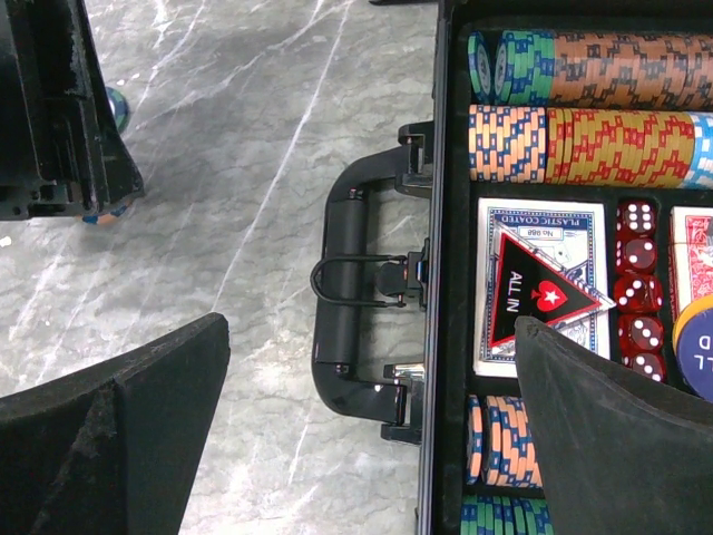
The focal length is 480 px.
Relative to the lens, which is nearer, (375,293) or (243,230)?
(375,293)

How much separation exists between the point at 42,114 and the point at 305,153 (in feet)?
0.445

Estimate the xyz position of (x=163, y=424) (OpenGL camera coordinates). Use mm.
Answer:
(-42, -34, -109)

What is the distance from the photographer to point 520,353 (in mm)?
138

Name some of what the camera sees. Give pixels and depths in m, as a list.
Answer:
- case handle [352, 300]: 0.249 m

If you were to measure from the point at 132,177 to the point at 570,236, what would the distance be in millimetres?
243

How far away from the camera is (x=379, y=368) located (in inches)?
10.39

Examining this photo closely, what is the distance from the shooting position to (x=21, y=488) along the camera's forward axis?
6.9 centimetres

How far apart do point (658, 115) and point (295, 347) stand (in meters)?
0.226

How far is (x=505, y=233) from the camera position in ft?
0.787

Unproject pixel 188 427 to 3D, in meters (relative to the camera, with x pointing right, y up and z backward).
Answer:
(-0.041, -0.039, -0.122)

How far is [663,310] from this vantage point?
9.29 inches

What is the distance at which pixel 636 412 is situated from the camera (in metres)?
0.073

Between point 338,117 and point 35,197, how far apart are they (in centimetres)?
16.6

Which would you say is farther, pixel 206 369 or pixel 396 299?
pixel 396 299

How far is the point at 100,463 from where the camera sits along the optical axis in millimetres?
86

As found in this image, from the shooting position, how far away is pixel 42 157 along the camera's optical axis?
20.2 cm

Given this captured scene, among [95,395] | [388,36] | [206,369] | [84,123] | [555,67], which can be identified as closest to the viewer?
[95,395]
